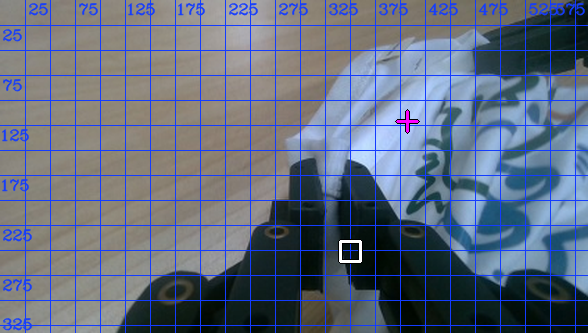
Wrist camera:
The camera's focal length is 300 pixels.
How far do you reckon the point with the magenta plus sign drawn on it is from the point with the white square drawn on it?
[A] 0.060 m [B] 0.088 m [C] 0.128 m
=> [A] 0.060 m
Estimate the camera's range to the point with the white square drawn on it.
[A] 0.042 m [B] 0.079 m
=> [B] 0.079 m
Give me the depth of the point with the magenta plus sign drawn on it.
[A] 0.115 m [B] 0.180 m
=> [A] 0.115 m
